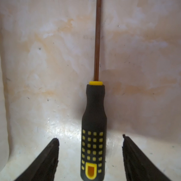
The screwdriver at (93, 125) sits 0.021 metres from the gripper's fingertips.
